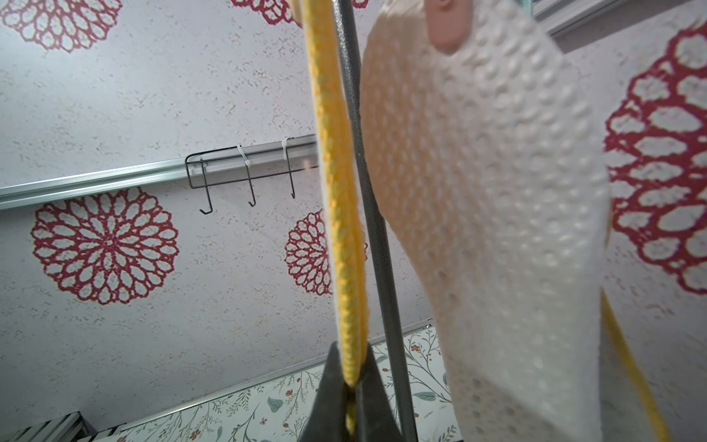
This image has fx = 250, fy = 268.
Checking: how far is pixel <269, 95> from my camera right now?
44.5 centimetres

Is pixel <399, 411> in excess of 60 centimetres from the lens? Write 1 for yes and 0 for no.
0

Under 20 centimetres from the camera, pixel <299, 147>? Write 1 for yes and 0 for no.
0

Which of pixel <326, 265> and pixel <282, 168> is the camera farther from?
Pixel <326, 265>

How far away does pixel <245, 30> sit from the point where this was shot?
42.2 centimetres

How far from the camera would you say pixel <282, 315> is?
51.2 centimetres

